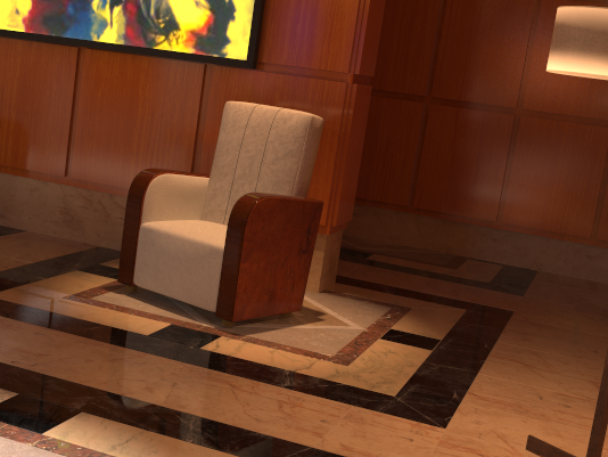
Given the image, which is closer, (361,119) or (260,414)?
(260,414)

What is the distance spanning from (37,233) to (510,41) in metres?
3.49

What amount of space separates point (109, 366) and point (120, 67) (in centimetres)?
244

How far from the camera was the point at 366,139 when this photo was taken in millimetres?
7478

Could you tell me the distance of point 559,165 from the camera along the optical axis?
711 centimetres

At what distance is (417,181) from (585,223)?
117cm

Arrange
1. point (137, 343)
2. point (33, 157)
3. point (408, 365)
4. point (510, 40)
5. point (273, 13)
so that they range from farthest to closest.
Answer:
point (510, 40) > point (33, 157) > point (273, 13) > point (408, 365) > point (137, 343)

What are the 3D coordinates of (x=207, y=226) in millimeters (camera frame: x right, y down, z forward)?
(-447, -11, 4674)

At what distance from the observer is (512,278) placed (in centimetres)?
680

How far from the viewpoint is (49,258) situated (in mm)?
5291

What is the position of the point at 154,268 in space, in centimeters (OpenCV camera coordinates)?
(-69, 18, 464)

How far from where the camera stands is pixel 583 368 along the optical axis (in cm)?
471

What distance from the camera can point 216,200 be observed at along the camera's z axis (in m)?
4.94

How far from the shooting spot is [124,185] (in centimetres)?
567

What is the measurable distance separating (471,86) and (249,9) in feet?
7.96

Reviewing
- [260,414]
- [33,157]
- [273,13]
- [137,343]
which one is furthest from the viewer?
[33,157]

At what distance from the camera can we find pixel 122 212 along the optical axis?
574 cm

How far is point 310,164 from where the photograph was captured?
4757 millimetres

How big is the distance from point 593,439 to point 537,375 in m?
1.20

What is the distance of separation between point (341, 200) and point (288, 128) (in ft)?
2.49

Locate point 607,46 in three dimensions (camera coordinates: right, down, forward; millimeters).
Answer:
(863, -522, 2997)

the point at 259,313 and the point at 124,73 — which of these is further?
the point at 124,73

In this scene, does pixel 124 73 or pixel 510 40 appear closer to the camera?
pixel 124 73
